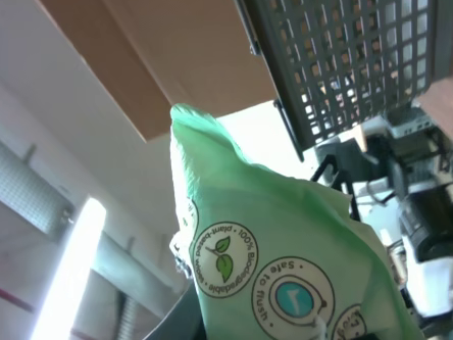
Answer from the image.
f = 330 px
In the left-right direction, the grey moulded-plastic basket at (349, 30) is displaced from the claw by 10.5 cm to the right.
Counting only the direction the gripper points, the grey moulded-plastic basket is ahead of the jaw tips by 38.6 cm.
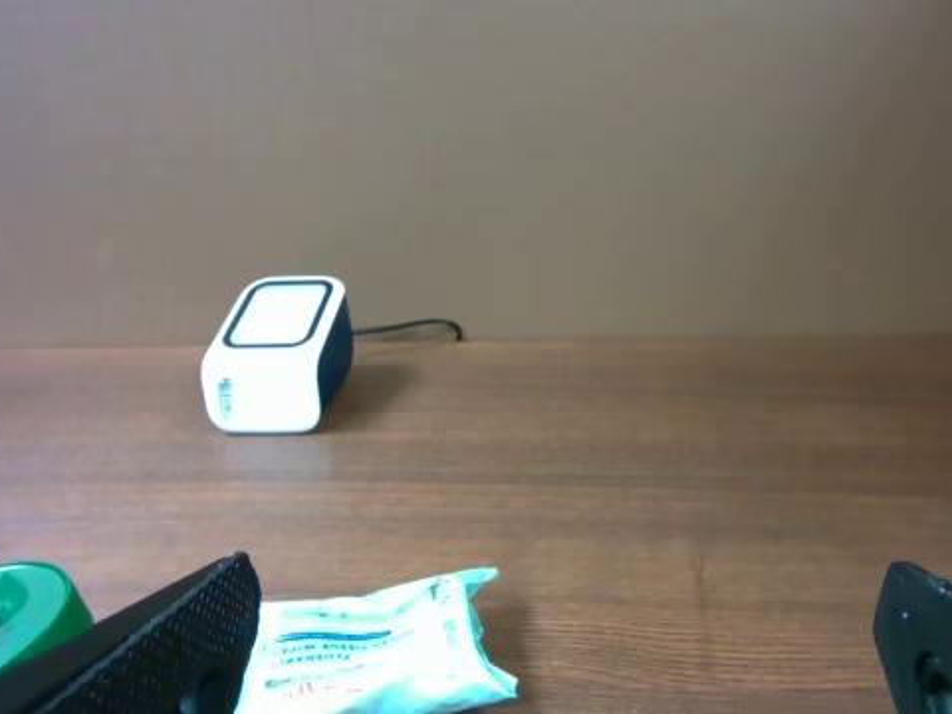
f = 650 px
In the left-right direction, the wipes pack is displaced from the claw by 8.1 cm to the left.
Counting only the direction the gripper points, the wipes pack is ahead of the jaw tips by 12.2 cm.
